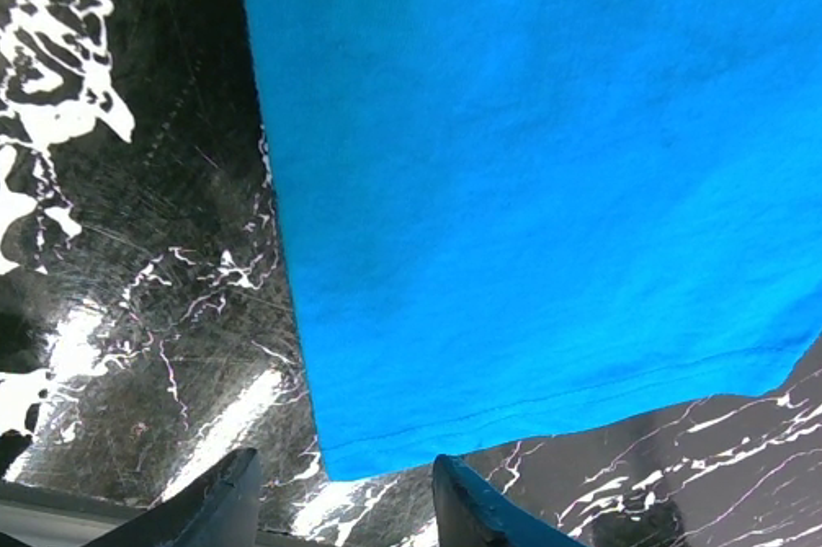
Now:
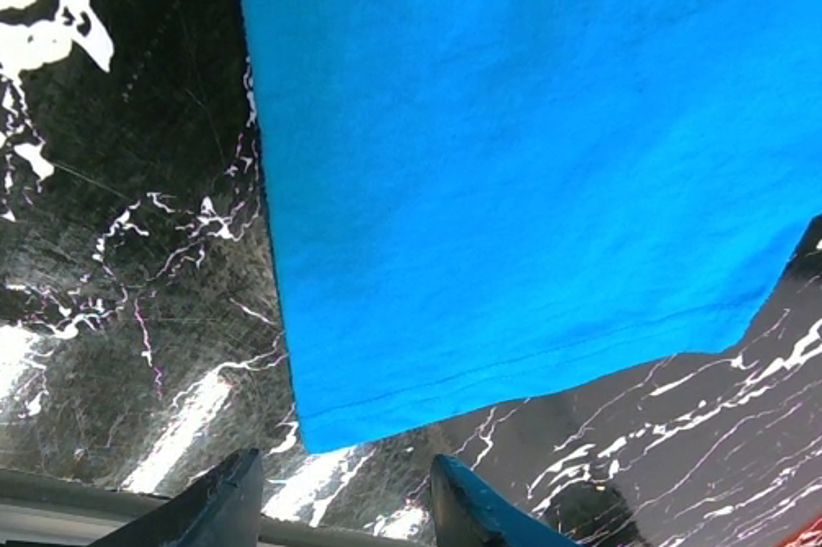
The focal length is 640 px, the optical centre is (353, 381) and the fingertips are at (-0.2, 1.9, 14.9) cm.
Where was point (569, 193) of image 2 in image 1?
[594, 243]
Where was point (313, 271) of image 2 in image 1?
[331, 316]
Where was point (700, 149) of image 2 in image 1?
[736, 199]
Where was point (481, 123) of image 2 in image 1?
[500, 179]
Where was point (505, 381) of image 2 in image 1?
[530, 418]
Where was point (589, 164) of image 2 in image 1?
[615, 215]
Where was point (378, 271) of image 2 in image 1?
[397, 316]
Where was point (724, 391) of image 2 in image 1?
[770, 428]
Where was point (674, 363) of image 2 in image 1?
[711, 402]
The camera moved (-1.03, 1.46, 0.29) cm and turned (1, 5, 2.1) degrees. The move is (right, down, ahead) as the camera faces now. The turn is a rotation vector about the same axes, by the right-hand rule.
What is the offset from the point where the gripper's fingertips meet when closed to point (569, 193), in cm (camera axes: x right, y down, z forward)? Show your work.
In image 1: (594, 243)
Lens distortion: small
With the camera's turn undone = (594, 243) rotated by (-1, -5, -2.1) degrees = (527, 251)
Parallax in y = 251 - 193 = 58 px
Pixels from centre = 251 - 381 = -130 px
Depth = (focal length * move down - pixels from centre * move ahead) / parallax = (640 * 1.46 - (-130) * 0.29) / 58 = (934.4 - (-37.7)) / 58 = 972.1 / 58 = 16.8 cm
Right of the camera = (x - centre x) * depth / focal length = (569 - 353) * 16.8 / 640 = 5.7 cm
Down from the camera = (y - centre y) * depth / focal length = (193 - 381) * 16.8 / 640 = -4.9 cm
From the fingertips = (right, down, depth) - fingertips = (5.7, -4.9, 16.8) - (-0.2, 1.9, 14.9) = (5.9, -6.8, 1.9) cm
Between the fingers? no
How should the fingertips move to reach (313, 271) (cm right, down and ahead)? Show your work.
In image 1: (331, 316)
Lens distortion: small
With the camera's turn undone = (331, 316) rotated by (-1, -5, -2.1) degrees = (273, 329)
Parallax in y = 329 - 271 = 58 px
Pixels from centre = 329 - 381 = -52 px
Depth = (focal length * move down - pixels from centre * move ahead) / parallax = (640 * 1.46 - (-52) * 0.29) / 58 = (934.4 - (-15.08)) / 58 = 949.48 / 58 = 16.4 cm
Right of the camera = (x - centre x) * depth / focal length = (313 - 353) * 16.4 / 640 = -1.0 cm
Down from the camera = (y - centre y) * depth / focal length = (271 - 381) * 16.4 / 640 = -2.8 cm
From the fingertips = (right, down, depth) - fingertips = (-1.0, -2.8, 16.4) - (-0.2, 1.9, 14.9) = (-0.8, -4.7, 1.5) cm
Between the fingers? no
